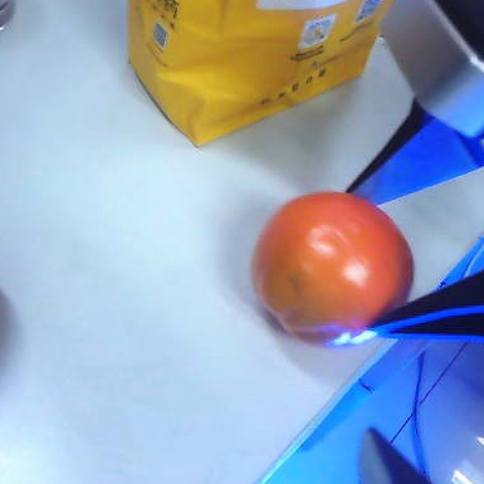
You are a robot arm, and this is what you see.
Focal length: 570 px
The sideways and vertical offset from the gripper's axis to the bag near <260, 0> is forty millimetres right and thirty-one millimetres up.
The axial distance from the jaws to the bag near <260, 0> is two hundred thirty-five millimetres.
